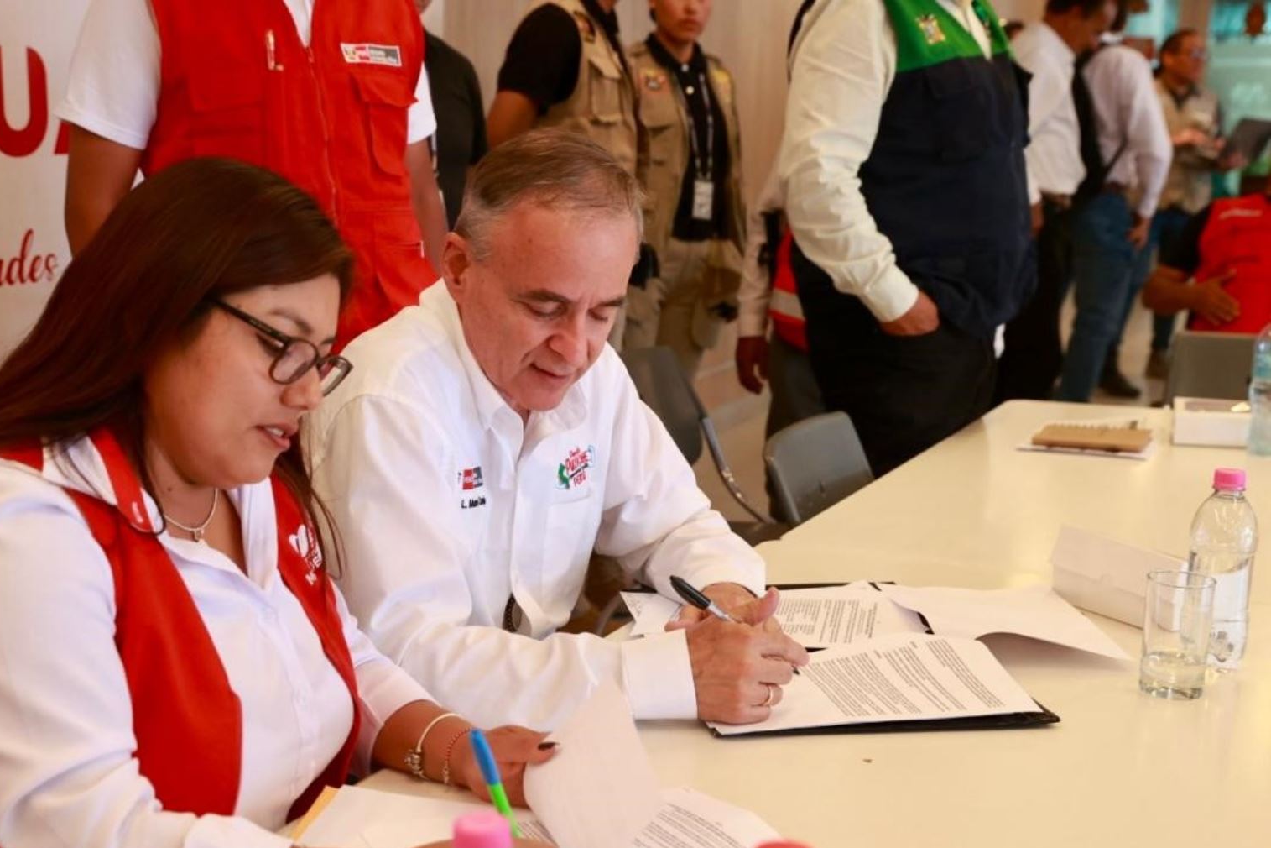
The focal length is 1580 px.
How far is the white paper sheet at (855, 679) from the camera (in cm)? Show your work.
Edges: (710, 726), (1037, 703)
True size ≈ 37.0 cm
Size in the image = √((1037 − 710)² + (726 − 703)²) = 328 px
Depth = focal length × true size / size in the image = 1580 × 37.0 / 328 = 178.2 cm
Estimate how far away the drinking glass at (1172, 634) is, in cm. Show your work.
Edges: (1182, 570), (1170, 699)
True size ≈ 15.1 cm
Size in the image = √((1182 − 1170)² + (699 − 570)²) = 130 px
Depth = focal length × true size / size in the image = 1580 × 15.1 / 130 = 183.5 cm
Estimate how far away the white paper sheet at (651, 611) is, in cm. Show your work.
Edges: (625, 603), (682, 604)
True size ≈ 7.6 cm
Size in the image = √((682 − 625)² + (604 − 603)²) = 57 px
Depth = focal length × true size / size in the image = 1580 × 7.6 / 57 = 210.7 cm
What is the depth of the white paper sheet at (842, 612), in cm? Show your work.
Edges: (781, 626), (916, 613)
True size ≈ 17.5 cm
Size in the image = √((916 − 781)² + (626 − 613)²) = 136 px
Depth = focal length × true size / size in the image = 1580 × 17.5 / 136 = 203.3 cm
